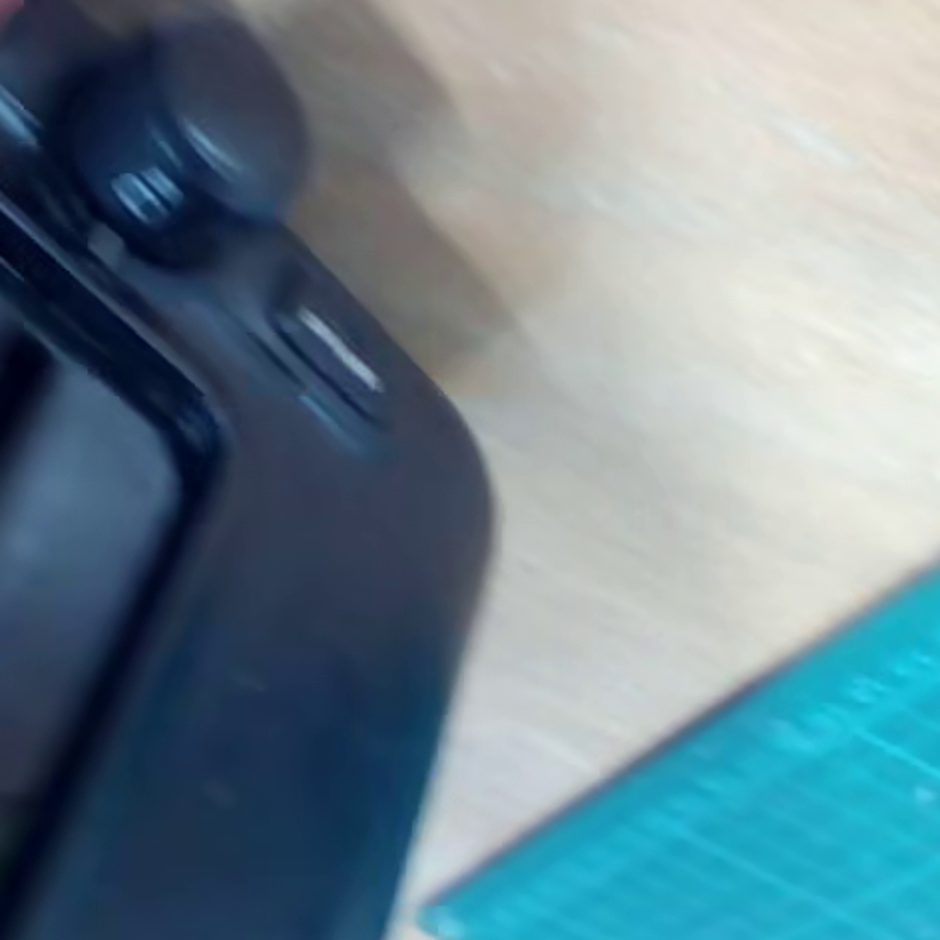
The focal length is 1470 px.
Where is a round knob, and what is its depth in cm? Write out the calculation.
Pixel: (184, 148)
Edges: (88, 200), (288, 84)
Apparent size = sqrt((288 - 88)**2 + (200 - 84)**2) = 231 px
Physical size ~ 3.6 cm
Distance from the camera = focal length * physical size / apparent size = 1470 * 3.6 / 231 = 22.9 cm
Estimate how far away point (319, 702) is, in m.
0.241
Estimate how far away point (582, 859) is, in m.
0.476
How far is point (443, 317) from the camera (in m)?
0.324
